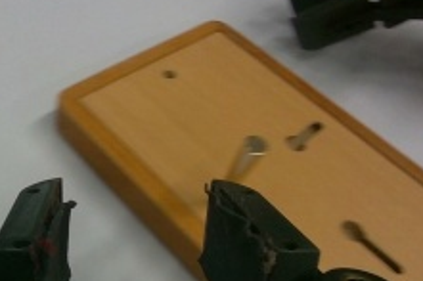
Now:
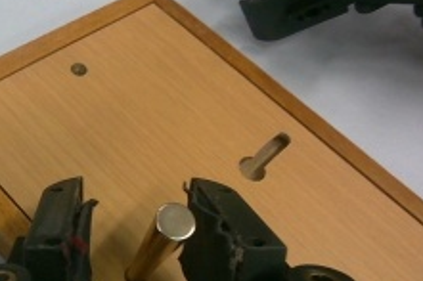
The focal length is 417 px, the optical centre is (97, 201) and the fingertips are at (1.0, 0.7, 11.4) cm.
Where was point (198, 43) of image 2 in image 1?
[252, 59]
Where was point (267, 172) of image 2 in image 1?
[306, 147]
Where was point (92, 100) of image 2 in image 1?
[181, 95]
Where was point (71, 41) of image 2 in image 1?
[163, 55]
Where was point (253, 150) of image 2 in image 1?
[295, 131]
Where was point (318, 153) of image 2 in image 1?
[345, 136]
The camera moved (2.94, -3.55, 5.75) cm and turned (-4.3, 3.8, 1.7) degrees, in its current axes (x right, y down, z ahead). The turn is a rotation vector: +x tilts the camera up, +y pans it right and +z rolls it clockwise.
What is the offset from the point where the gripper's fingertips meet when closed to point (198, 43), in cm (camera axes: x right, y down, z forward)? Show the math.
In image 1: (252, 59)
Lens distortion: too large to triangulate
Depth by eye ≈ 16.8 cm
Right of the camera = (x - centre x) * depth / focal length = (198 - 97) * 16.8 / 417 = 4.1 cm
Down from the camera = (y - centre y) * depth / focal length = (43 - 201) * 16.8 / 417 = -6.4 cm
From the fingertips = (right, down, depth) - fingertips = (4.1, -6.4, 16.8) - (1.0, 0.7, 11.4) = (3.1, -7.1, 5.4) cm
Between the fingers? no
